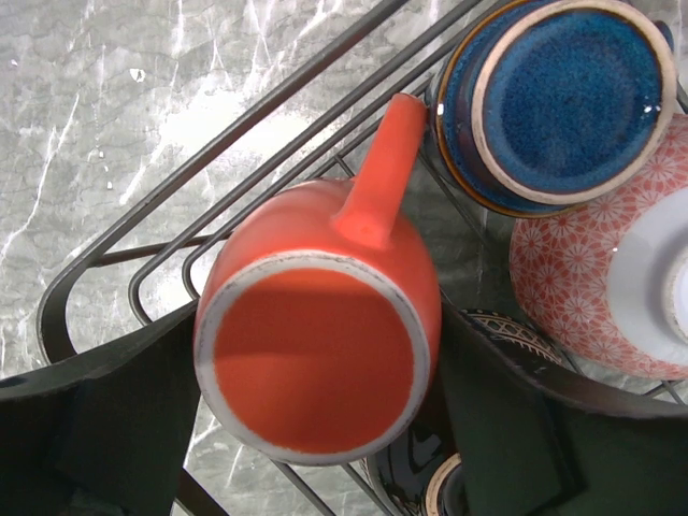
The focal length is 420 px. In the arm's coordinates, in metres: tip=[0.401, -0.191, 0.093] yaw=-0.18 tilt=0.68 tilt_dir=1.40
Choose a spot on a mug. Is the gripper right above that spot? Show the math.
Mug: pixel (316, 338)
Where the gripper would land: (325, 310)
Error right in the image: about 0.001 m
Error up in the image: about 0.008 m (as if seen from straight overhead; perspective puts the point's pixel below the landing spot)
Image right, in the arm's axes = (cos(yaw), sin(yaw)) = (cos(-0.18), sin(-0.18)) = (0.984, -0.179)
Image up, in the arm's axes = (-sin(yaw), cos(yaw)) = (0.179, 0.984)
Move = error right * image right + error up * image up = 0.001 * (0.984, -0.179) + 0.008 * (0.179, 0.984) = (0.002, 0.008) m
Target = tip + move = (0.401, -0.191) + (0.002, 0.008) = (0.403, -0.183) m
Length of the move = sqrt(0.002^2 + 0.008^2) = 0.008 m
Lined up (within 0.02 m)? 0.008 < 0.02, so yes
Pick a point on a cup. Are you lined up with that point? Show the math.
Cup: pixel (600, 269)
Where the gripper would land: (325, 310)
Error right in the image: about 0.101 m
Error up in the image: about 0.013 m
Image right, in the arm's axes = (cos(yaw), sin(yaw)) = (cos(-0.18), sin(-0.18)) = (0.984, -0.179)
Image up, in the arm's axes = (-sin(yaw), cos(yaw)) = (0.179, 0.984)
Move = error right * image right + error up * image up = 0.101 * (0.984, -0.179) + 0.013 * (0.179, 0.984) = (0.102, -0.005) m
Target = tip + move = (0.401, -0.191) + (0.102, -0.005) = (0.503, -0.196) m
Length of the move = sqrt(0.102^2 + (-0.005)^2) = 0.102 m
Lined up (within 0.02 m)? 0.102 >= 0.02, so no
